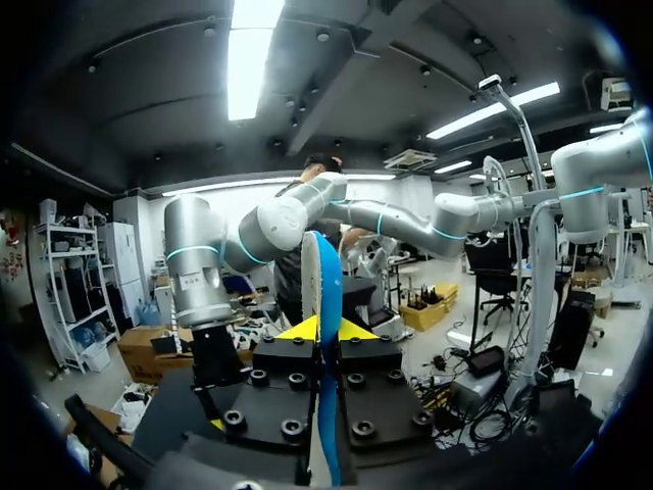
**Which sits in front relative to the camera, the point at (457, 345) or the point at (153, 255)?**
point at (457, 345)

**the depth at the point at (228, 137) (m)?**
3.67

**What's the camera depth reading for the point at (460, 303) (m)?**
2.50

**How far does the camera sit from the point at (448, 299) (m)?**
2.33

